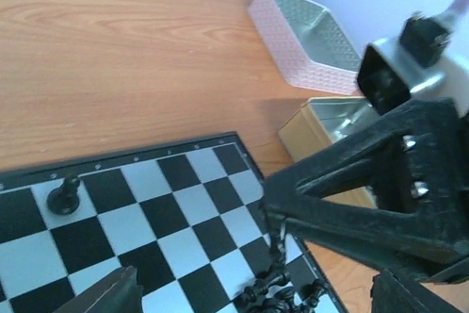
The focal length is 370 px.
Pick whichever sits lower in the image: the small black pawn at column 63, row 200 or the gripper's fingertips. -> The gripper's fingertips are lower in the image.
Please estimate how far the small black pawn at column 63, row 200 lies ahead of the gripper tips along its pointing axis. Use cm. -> Roughly 12.7 cm ahead of the tips.
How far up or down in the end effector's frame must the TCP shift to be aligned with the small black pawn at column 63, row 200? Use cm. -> The gripper should go 5.0 cm down.
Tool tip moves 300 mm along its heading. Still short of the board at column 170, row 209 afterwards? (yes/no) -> no
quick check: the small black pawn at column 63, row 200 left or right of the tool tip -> Left, I think.
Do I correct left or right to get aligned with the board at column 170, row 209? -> That's left.
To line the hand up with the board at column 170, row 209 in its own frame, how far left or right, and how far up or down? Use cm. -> It's 6.7 cm left and 8.5 cm down in the gripper's frame.
